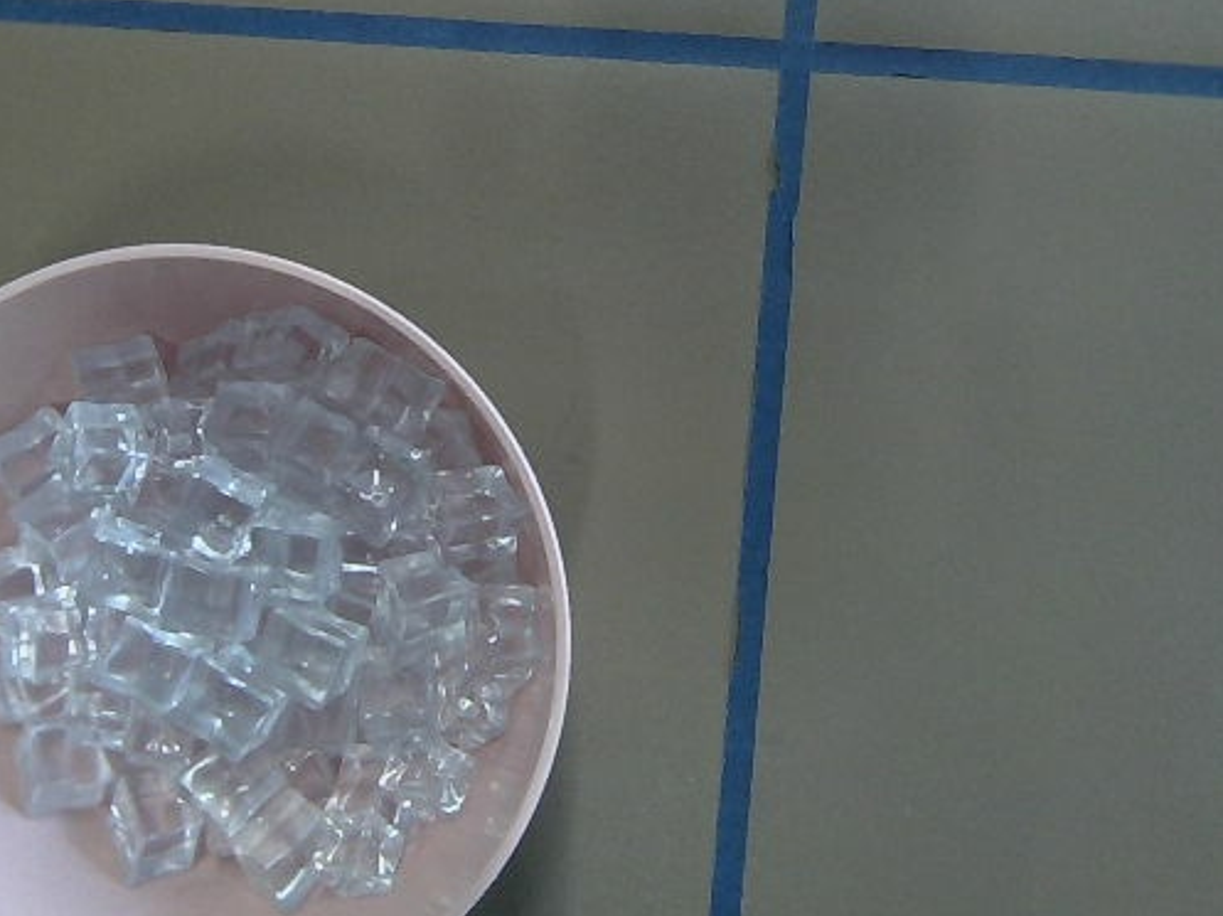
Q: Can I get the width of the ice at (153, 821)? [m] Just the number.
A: 0.027
